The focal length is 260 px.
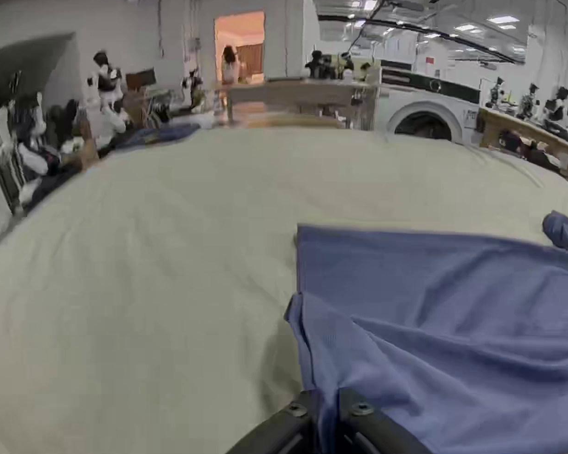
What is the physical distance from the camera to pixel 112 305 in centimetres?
24.4

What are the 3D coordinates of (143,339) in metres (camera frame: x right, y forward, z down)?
(-0.135, 0.209, 0.096)

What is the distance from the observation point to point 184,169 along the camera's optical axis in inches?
22.88

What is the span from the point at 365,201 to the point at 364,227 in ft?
0.29

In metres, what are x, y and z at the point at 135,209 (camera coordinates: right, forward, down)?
(-0.266, 0.432, -0.041)

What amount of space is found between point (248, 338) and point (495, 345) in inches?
8.32

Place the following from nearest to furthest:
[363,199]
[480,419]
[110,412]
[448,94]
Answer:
[480,419] < [110,412] < [363,199] < [448,94]

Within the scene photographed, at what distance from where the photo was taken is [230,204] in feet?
1.37

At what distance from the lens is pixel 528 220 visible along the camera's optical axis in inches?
15.06

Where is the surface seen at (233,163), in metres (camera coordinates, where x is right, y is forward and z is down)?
(-0.118, 0.594, -0.146)

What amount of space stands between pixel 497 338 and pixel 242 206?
371 millimetres

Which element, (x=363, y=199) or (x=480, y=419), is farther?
(x=363, y=199)

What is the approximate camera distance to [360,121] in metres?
1.48

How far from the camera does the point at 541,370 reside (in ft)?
0.38

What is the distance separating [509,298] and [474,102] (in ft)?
4.74

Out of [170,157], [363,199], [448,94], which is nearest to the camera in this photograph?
[363,199]

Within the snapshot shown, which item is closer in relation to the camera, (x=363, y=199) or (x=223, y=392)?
(x=223, y=392)

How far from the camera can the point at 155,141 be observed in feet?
2.77

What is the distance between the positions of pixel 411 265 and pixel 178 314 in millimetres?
239

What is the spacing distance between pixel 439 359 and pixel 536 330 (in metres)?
0.12

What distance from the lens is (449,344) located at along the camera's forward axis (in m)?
0.16

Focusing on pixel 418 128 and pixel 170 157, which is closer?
pixel 170 157

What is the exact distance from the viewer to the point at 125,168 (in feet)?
2.15
